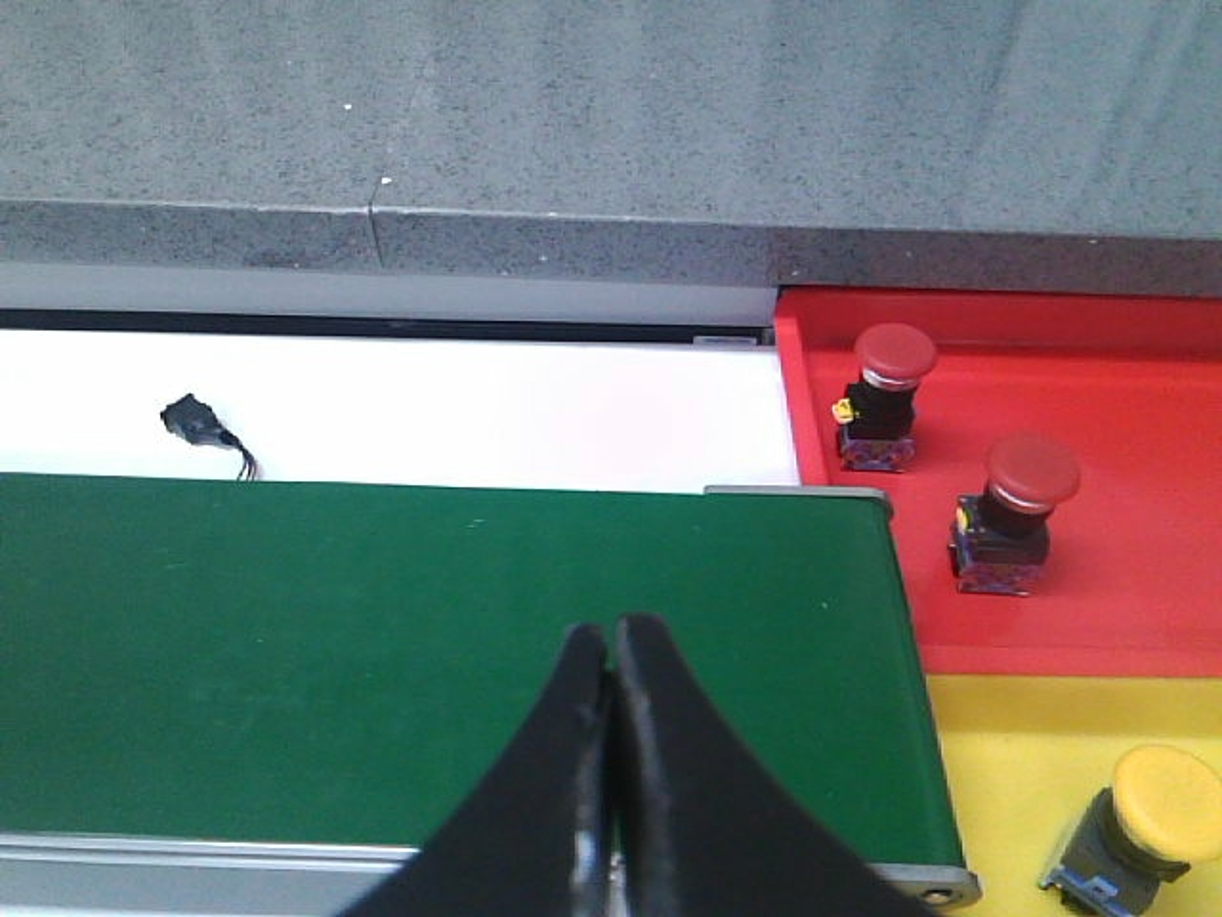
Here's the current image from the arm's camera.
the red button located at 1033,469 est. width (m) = 0.04
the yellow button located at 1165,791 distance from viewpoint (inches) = 12
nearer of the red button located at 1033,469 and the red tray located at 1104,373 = red button
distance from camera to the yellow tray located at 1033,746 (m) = 0.38
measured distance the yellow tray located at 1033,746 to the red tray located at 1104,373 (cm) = 25
